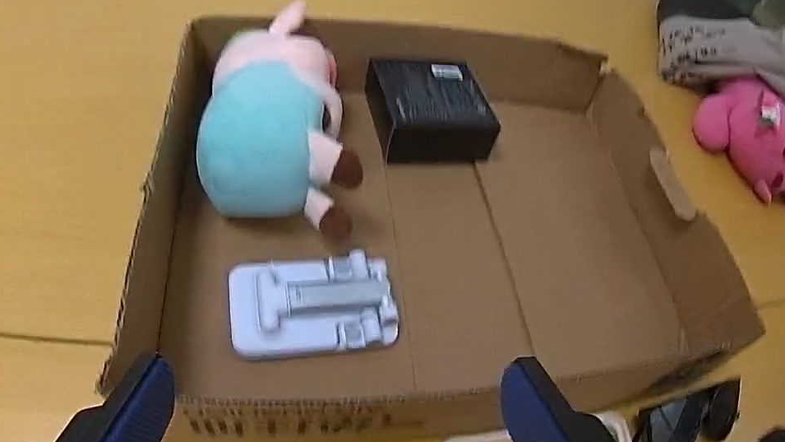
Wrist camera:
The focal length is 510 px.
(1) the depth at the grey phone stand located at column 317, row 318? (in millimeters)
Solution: ~315 millimeters
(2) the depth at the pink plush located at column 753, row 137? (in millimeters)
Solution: ~472 millimeters
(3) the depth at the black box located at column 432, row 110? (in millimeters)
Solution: ~409 millimeters
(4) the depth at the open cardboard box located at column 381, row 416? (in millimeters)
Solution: ~239 millimeters
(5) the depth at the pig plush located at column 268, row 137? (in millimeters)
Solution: ~313 millimeters
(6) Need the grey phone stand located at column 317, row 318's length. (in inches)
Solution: ~4.2 inches
